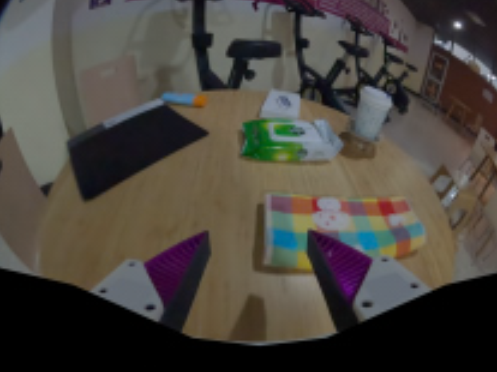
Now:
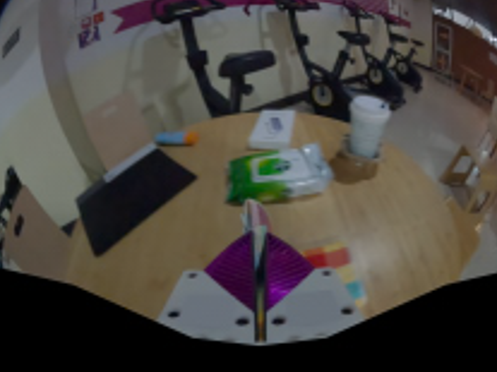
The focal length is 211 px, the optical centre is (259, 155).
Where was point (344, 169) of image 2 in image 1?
[347, 147]
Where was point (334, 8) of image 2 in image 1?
[338, 20]
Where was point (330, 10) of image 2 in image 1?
[333, 21]
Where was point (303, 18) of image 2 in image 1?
[307, 23]
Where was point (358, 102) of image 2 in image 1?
[367, 89]
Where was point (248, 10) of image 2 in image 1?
[257, 6]
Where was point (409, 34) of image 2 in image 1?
[405, 58]
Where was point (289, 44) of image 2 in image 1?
[288, 45]
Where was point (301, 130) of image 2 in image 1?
[306, 112]
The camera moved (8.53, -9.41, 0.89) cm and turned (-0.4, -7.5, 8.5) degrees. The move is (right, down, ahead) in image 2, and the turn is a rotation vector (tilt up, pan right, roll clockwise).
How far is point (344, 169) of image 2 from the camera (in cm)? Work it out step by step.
In image 1: (347, 147)
Lens distortion: too large to triangulate
Depth ~ 46.5 cm
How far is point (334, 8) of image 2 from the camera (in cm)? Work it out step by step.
In image 1: (338, 20)
Lens distortion: too large to triangulate
Depth ~ 230.0 cm
